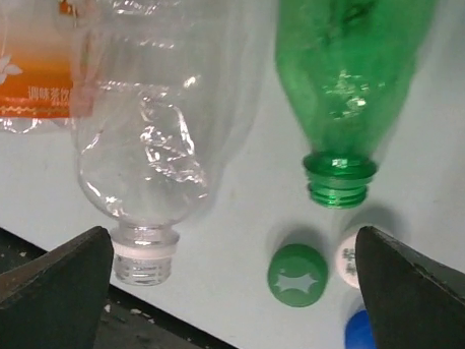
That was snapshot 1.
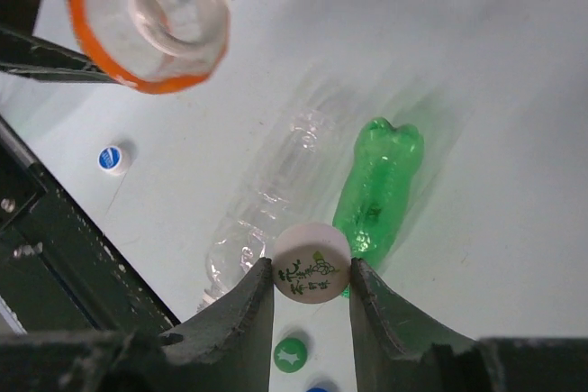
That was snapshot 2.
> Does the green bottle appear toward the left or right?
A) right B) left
A
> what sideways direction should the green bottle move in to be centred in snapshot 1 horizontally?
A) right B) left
B
